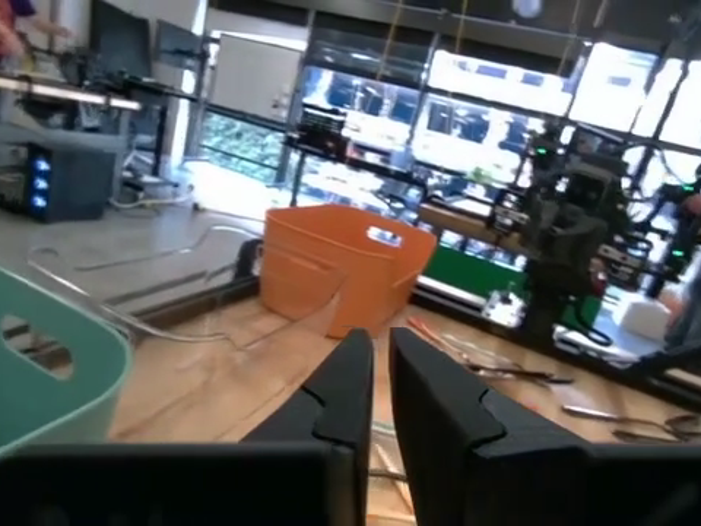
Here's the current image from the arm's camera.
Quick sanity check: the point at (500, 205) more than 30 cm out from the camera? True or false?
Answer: True.
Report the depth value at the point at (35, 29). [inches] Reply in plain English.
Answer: The point at (35, 29) sits 119.4 in from the camera.
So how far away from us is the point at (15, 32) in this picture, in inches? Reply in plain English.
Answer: In this image, the depth of the point at (15, 32) is roughly 105.3 in.
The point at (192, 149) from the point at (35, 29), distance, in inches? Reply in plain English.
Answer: In the real scene, the point at (192, 149) and the point at (35, 29) are separated by 69.7 in, point to point.
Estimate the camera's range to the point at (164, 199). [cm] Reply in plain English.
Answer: The depth of the point at (164, 199) is 397.9 cm.
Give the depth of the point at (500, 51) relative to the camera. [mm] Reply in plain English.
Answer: The point at (500, 51) has a depth from the camera of 3886 mm.
